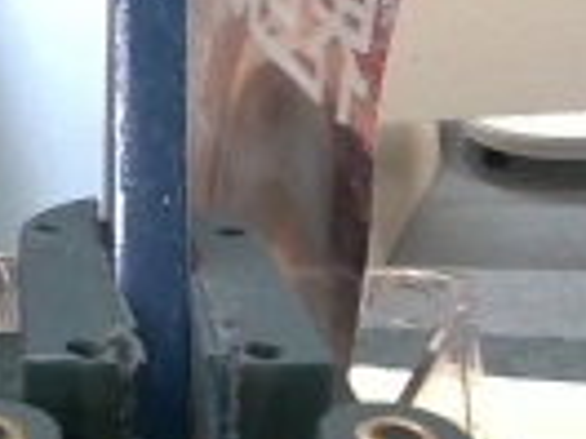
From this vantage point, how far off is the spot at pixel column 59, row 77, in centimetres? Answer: 178.3 cm.
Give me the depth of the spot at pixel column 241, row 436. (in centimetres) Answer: 8.0 cm.
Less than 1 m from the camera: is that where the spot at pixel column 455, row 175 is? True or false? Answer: False.
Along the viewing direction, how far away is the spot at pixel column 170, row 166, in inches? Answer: 3.6 in.
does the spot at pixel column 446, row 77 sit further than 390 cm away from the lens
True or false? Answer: False.
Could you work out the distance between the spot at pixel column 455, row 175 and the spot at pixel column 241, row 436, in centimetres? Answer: 220.2 cm.
